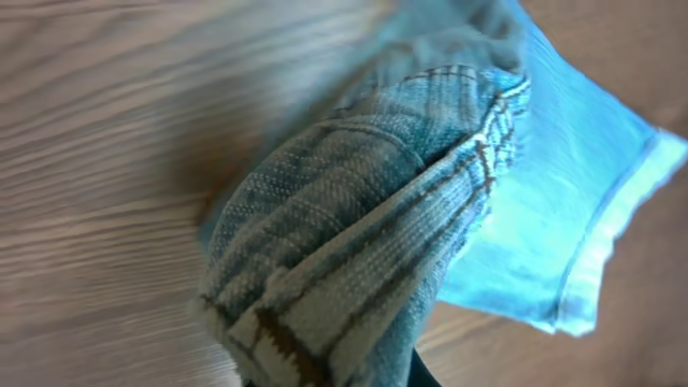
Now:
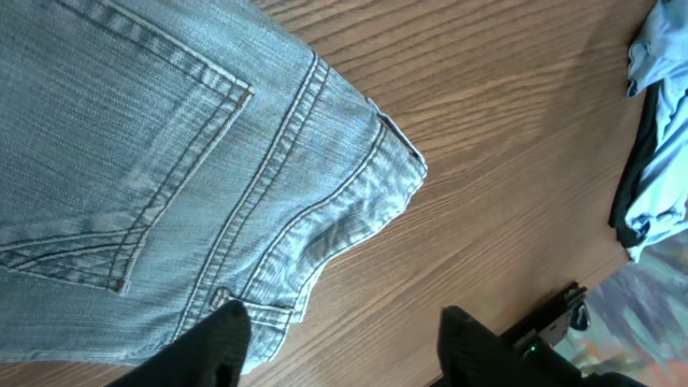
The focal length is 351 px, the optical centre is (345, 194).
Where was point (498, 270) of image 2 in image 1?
[594, 342]
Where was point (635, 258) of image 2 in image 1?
out of view
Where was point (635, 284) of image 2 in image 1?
out of view
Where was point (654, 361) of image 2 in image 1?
out of view
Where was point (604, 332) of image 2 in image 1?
out of view
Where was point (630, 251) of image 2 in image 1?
out of view
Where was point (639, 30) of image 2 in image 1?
out of view
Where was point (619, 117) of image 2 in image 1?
out of view
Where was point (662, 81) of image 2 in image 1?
out of view
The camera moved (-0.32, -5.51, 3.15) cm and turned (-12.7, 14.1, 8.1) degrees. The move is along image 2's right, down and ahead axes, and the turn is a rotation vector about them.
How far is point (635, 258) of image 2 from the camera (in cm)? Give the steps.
Match in image 1: out of view, so can't triangulate
Depth by eye ≈ 61.8 cm
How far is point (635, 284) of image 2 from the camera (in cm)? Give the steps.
Match in image 1: out of view, so can't triangulate
Depth by eye ≈ 88.7 cm
